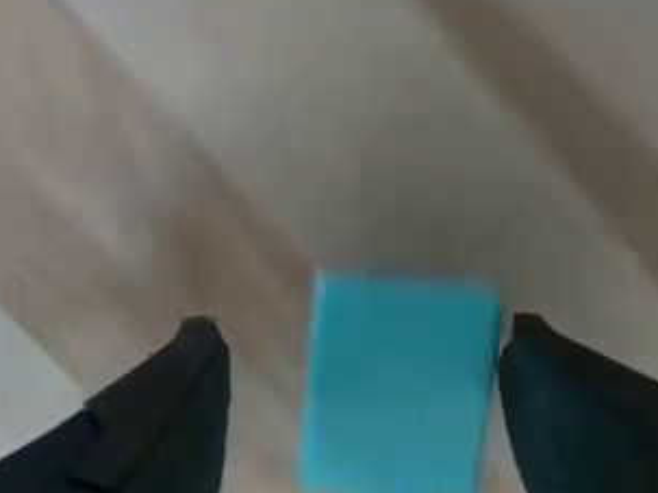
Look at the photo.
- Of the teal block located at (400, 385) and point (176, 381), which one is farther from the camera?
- the teal block located at (400, 385)
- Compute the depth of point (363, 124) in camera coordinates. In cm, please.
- around 12.2 cm
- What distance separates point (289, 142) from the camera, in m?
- around 0.122 m
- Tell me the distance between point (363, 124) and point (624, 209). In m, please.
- around 0.048 m
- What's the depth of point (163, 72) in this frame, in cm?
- around 11.9 cm
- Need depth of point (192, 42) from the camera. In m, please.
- around 0.118 m
